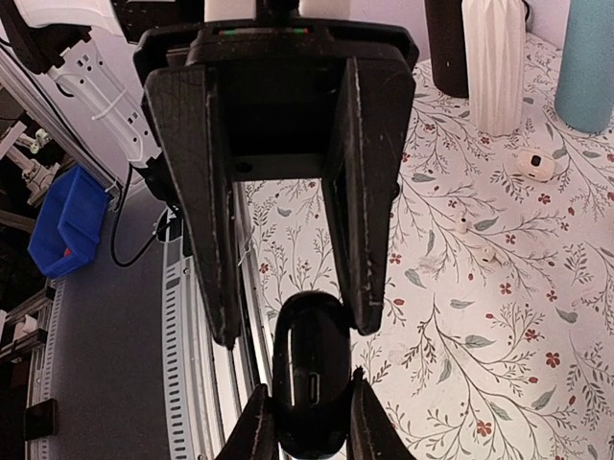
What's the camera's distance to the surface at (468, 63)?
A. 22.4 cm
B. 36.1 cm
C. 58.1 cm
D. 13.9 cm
B.
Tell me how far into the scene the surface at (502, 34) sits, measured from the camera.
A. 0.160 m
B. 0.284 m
B.
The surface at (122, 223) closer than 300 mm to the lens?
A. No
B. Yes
A.
